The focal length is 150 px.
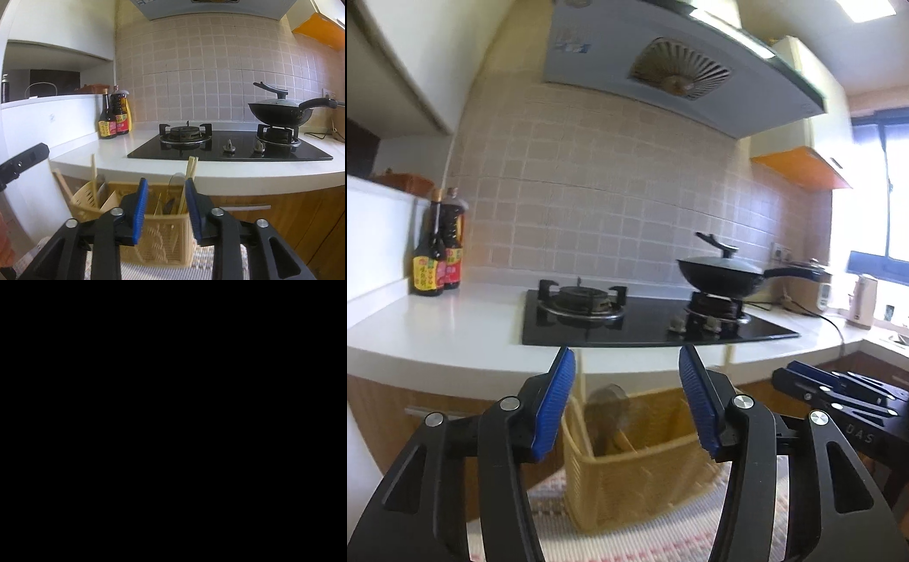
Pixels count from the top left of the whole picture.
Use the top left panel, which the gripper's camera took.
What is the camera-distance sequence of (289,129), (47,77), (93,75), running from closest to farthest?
(289,129) < (47,77) < (93,75)

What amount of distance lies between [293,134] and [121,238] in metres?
0.76

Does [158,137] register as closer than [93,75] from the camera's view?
Yes

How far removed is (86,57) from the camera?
27.82 inches

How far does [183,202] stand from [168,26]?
1.01 metres

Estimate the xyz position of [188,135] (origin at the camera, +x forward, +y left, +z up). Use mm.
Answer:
(601, -63, 17)

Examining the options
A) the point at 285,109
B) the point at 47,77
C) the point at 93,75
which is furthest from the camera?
the point at 93,75

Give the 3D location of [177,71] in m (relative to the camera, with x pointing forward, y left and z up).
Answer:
(0.850, -0.033, 0.408)

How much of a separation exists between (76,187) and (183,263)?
455 millimetres

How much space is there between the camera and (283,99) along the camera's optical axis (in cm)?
49.4

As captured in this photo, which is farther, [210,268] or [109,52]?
[109,52]

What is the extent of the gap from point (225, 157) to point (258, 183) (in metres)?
0.13

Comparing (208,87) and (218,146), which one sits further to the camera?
(208,87)

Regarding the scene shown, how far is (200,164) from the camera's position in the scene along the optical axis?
1.268 feet

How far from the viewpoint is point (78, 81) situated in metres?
0.97

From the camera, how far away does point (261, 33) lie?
25.69 inches

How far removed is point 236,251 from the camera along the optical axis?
0.05m

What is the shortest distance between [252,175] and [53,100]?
2.454ft

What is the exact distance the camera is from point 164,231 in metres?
0.17

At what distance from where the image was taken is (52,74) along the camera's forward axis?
710 mm

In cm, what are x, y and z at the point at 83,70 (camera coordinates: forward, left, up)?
(94.8, 68.6, 55.0)

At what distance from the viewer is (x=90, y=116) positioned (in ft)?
2.38

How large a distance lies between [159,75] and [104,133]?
474mm
